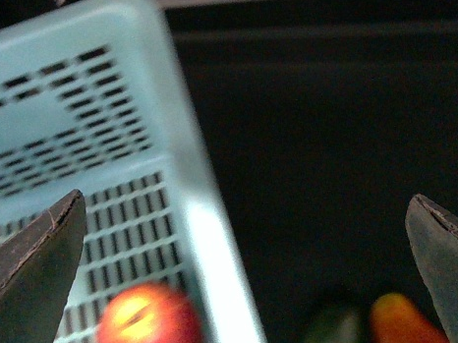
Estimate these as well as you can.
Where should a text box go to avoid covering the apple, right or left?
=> Right
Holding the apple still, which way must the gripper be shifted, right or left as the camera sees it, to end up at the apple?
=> Left
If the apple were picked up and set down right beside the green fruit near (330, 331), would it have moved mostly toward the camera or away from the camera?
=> Away from the camera
